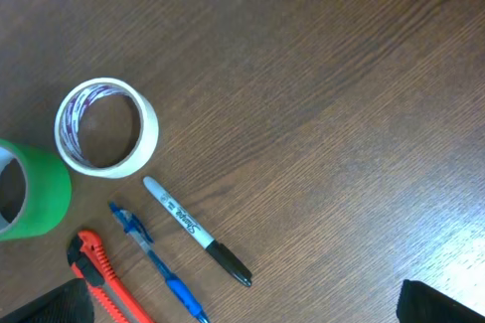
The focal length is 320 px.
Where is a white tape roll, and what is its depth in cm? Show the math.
Location: (92, 89)
Endpoints: (55, 119), (157, 136)
Size in pixels = sqrt((157 - 55)**2 + (136 - 119)**2) = 103 px
True size ~ 9.4 cm
Distance = focal length * true size / size in pixels = 320 * 9.4 / 103 = 29.2 cm
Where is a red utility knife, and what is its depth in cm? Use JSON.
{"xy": [87, 259], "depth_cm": 29.6}
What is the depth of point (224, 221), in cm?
29.6
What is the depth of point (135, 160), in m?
0.29
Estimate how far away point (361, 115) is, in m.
0.29
